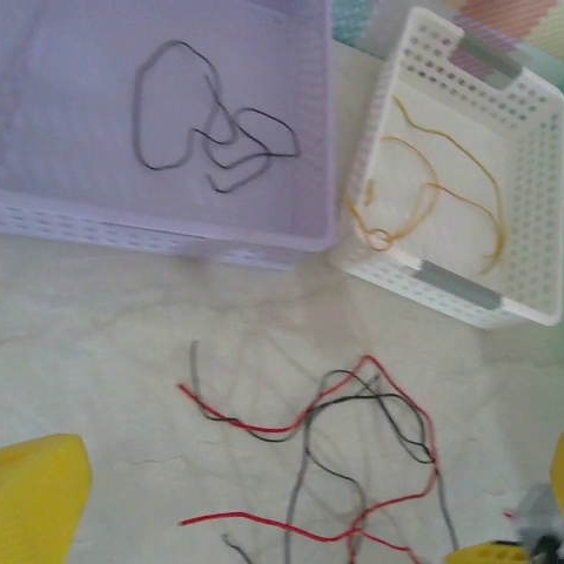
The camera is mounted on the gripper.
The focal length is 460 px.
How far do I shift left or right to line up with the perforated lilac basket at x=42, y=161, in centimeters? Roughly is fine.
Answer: 22 cm to the left
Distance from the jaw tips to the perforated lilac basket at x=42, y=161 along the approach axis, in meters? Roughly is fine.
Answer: 0.30 m
